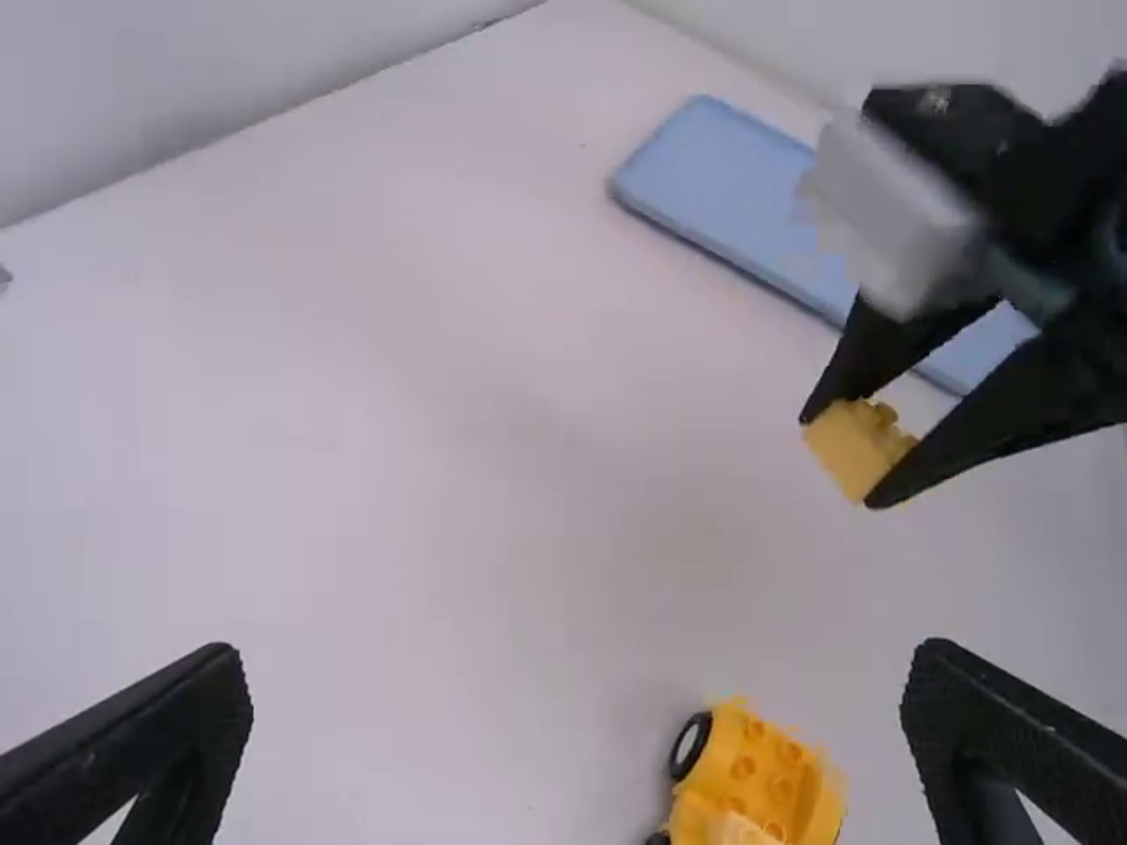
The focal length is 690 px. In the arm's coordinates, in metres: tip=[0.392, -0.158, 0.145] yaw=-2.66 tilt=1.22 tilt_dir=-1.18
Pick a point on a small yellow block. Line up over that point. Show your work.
Small yellow block: at (853, 448)
Going straight down, the gripper lands: below the image
Error right in the image ≈ 0.109 m
Error up in the image ≈ 0.114 m
Image right, in the arm's axes = (cos(yaw), sin(yaw)) = (cos(-2.66), sin(-2.66)) = (-0.886, -0.463)
Image up, in the arm's axes = (-sin(yaw), cos(yaw)) = (0.463, -0.886)
Move = error right × image right + error up × image up = 0.109 × (-0.886, -0.463) + 0.114 × (0.463, -0.886) = (-0.044, -0.151) m
New position = tip + move = (0.392, -0.158) + (-0.044, -0.151) = (0.348, -0.309) m
Length of the move = √((-0.044)² + (-0.151)²) = 0.157 m
Lined up to begin with (within 0.02 m)? 0.157 ≥ 0.02, so no
